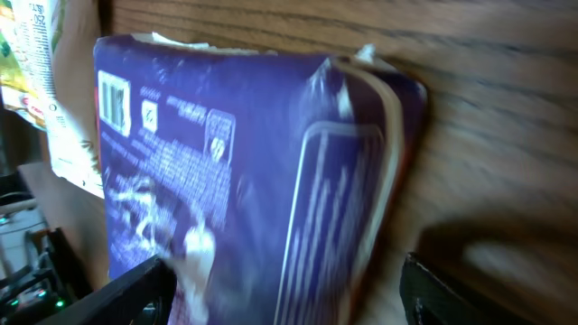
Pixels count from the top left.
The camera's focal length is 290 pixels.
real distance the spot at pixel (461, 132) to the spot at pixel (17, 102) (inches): 14.5
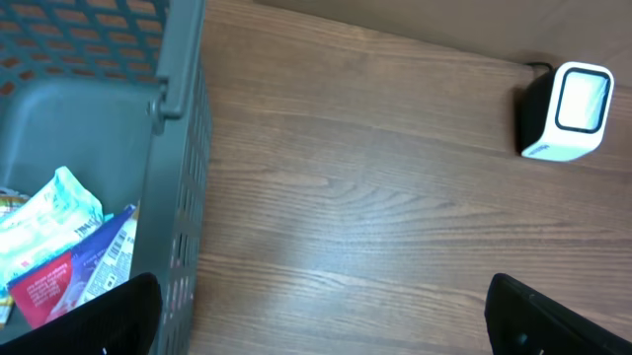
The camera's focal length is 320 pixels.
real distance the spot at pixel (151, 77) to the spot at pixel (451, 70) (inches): 17.2
